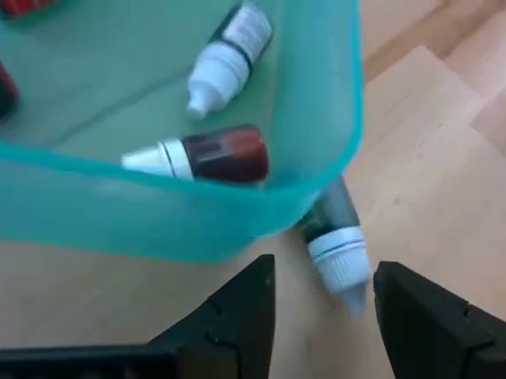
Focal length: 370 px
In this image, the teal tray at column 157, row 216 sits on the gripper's left.
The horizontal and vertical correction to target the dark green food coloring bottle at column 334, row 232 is 2 mm right and 10 mm up.
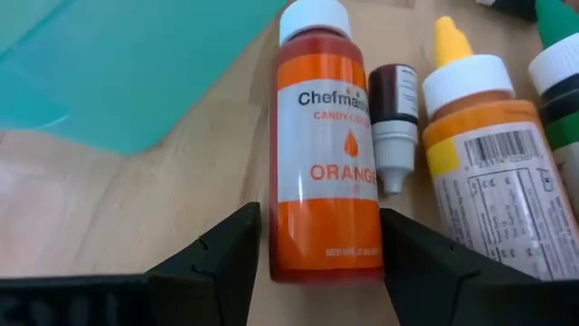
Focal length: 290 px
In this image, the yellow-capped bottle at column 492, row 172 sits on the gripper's right.
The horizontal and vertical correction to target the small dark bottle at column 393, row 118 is 27 mm right and 35 mm up.
